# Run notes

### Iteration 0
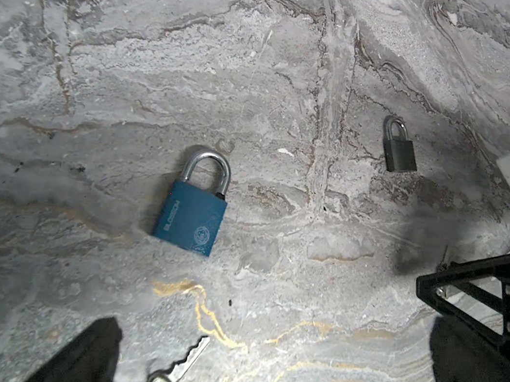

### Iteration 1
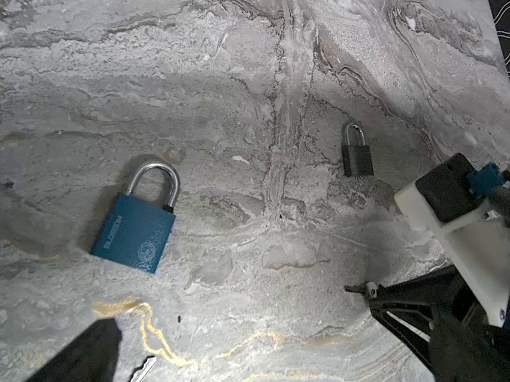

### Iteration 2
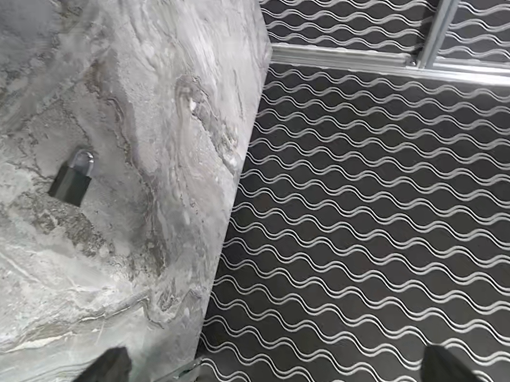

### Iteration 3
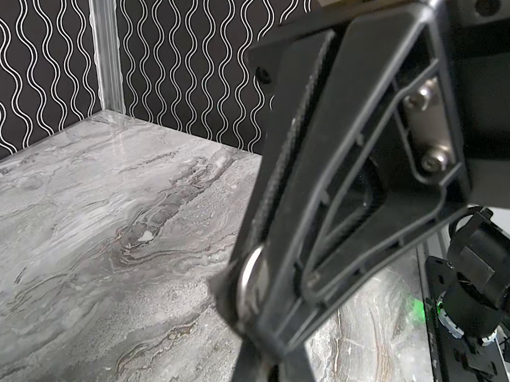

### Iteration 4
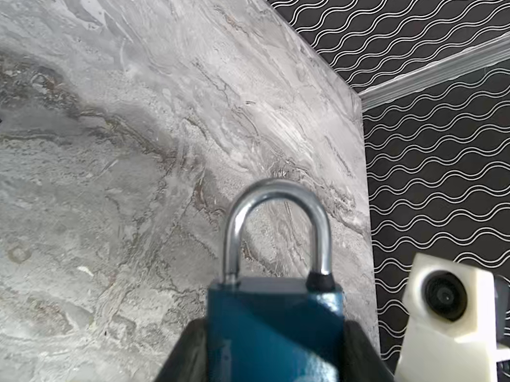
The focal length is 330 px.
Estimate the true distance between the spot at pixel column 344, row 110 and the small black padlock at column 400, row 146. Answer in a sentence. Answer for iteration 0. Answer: The segment joining the spot at pixel column 344, row 110 and the small black padlock at column 400, row 146 has a length of 64 mm.
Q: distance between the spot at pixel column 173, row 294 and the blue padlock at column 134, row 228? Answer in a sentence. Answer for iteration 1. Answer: The direct distance between the spot at pixel column 173, row 294 and the blue padlock at column 134, row 228 works out to 50 mm.
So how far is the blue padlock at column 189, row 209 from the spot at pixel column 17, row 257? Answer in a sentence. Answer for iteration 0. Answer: A string stretched from the blue padlock at column 189, row 209 to the spot at pixel column 17, row 257 would measure 87 mm.
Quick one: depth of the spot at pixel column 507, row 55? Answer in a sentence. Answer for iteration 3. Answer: As far as I can tell, the spot at pixel column 507, row 55 is 77 mm from the camera.
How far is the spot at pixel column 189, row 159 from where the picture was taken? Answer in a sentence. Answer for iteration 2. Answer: In camera coordinates, the spot at pixel column 189, row 159 has a depth of 534 mm.
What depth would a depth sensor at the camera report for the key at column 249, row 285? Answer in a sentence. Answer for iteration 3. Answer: Measured from the camera, the key at column 249, row 285 is 73 mm away.
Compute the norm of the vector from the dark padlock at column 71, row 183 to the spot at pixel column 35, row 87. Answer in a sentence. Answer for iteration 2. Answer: A string stretched from the dark padlock at column 71, row 183 to the spot at pixel column 35, row 87 would measure 86 mm.
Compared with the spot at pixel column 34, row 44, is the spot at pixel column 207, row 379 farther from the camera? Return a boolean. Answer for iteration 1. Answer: True
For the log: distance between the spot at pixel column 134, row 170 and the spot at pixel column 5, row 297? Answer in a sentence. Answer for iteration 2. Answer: The Euclidean distance from the spot at pixel column 134, row 170 to the spot at pixel column 5, row 297 measures 168 mm.
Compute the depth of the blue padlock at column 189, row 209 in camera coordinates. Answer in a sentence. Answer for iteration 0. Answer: Looking through the camera, the blue padlock at column 189, row 209 is about 204 mm away.
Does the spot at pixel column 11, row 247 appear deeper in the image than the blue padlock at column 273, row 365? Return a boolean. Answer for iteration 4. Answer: True
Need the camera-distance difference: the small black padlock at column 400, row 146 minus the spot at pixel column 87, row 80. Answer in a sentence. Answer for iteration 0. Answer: The difference in camera distance, the small black padlock at column 400, row 146 minus the spot at pixel column 87, row 80, is 99 mm.
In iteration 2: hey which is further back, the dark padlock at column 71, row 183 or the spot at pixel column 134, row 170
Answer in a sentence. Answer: Checking the dark padlock at column 71, row 183 against the spot at pixel column 134, row 170, the farther from the camera turns out to be the spot at pixel column 134, row 170.
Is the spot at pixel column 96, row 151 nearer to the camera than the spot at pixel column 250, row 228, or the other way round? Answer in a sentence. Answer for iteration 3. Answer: Measured from the camera, the closer of the spot at pixel column 250, row 228 and the spot at pixel column 96, row 151 is the spot at pixel column 250, row 228.
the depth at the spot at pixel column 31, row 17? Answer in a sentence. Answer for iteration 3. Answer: The range from the camera to the spot at pixel column 31, row 17 is 591 mm.
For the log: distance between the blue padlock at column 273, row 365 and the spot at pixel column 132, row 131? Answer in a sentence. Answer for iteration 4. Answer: The real-world distance between the blue padlock at column 273, row 365 and the spot at pixel column 132, row 131 is approximately 316 mm.
